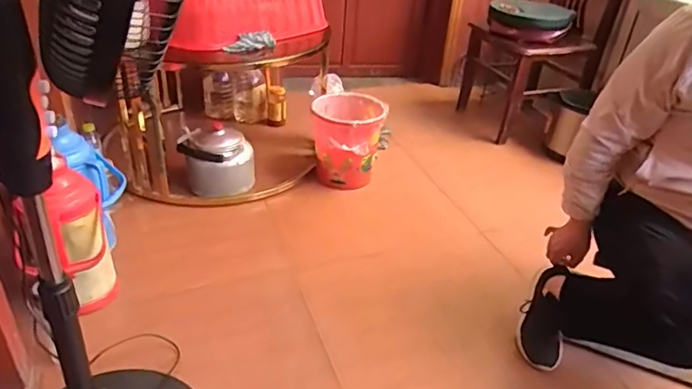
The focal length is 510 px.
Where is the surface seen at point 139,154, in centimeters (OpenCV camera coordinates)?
(-62.2, -12.2, 154.3)

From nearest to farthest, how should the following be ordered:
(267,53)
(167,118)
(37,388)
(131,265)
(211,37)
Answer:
1. (37,388)
2. (131,265)
3. (267,53)
4. (211,37)
5. (167,118)

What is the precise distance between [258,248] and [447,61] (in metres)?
1.52

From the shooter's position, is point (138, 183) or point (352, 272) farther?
point (138, 183)

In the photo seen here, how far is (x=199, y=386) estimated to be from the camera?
1.05 meters

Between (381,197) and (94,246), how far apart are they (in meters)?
0.90

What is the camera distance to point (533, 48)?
1893 mm

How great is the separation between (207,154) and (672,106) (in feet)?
3.83

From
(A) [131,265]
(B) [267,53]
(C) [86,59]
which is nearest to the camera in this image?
(C) [86,59]

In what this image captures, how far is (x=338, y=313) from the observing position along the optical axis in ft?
4.14

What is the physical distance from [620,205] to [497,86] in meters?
1.57

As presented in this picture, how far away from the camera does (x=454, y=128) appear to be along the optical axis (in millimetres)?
2164

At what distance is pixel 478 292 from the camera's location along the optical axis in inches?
54.82

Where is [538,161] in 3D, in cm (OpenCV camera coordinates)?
(74.3, -12.7, 196.2)

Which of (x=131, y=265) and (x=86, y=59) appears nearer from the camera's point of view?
(x=86, y=59)

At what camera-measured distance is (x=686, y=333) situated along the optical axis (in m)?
0.83

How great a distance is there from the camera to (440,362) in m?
1.13

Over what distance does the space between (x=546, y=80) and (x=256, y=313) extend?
1.61 m

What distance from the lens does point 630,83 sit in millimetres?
945

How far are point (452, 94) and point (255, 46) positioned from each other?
119.0 cm

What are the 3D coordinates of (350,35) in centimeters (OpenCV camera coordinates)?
(2.1, -80.2, 256.2)

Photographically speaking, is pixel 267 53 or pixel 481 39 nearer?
pixel 267 53

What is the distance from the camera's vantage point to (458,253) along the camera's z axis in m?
1.55
